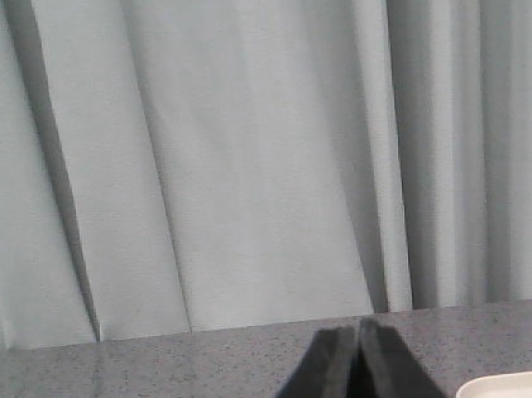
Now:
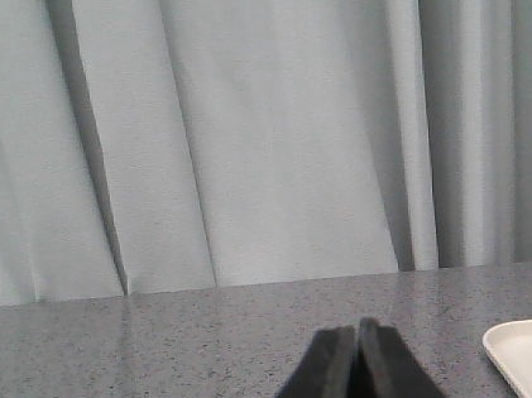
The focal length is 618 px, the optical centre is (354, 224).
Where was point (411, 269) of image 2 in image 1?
[385, 311]
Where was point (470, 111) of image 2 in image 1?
[442, 156]
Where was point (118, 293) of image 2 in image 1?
[90, 340]
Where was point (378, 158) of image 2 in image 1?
[352, 202]
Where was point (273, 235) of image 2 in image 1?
[248, 279]
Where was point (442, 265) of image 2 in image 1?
[416, 307]
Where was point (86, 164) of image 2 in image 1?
[58, 212]
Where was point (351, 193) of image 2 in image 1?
[326, 238]
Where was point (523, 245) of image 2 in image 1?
[495, 285]
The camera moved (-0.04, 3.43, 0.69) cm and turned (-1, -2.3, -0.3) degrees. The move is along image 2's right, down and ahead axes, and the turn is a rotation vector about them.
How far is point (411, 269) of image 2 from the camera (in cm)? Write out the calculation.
Match in image 1: (385, 311)
Lens distortion: small
Without the rotation = (385, 311) rotated by (1, 2.3, 0.3) degrees = (409, 300)
Parallax in y = 300 - 269 = 31 px
Pixels from centre = 300 - 224 = 76 px
Depth = (focal length * move down - pixels from centre * move ahead) / parallax = (618 * 3.43 - 76 * 0.69) / 31 = (2119.74 - 52.44) / 31 = 2067.3 / 31 = 66.7 cm
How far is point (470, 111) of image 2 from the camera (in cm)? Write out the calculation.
Match in image 1: (442, 156)
Lens distortion: small
Without the rotation = (442, 156) rotated by (1, 2.3, 0.3) degrees = (468, 145)
Parallax in y = 145 - 111 = 34 px
Pixels from centre = 145 - 224 = -79 px
Depth = (focal length * move down - pixels from centre * move ahead) / parallax = (618 * 3.43 - (-79) * 0.69) / 34 = (2119.74 - (-54.51)) / 34 = 2174.25 / 34 = 63.9 cm
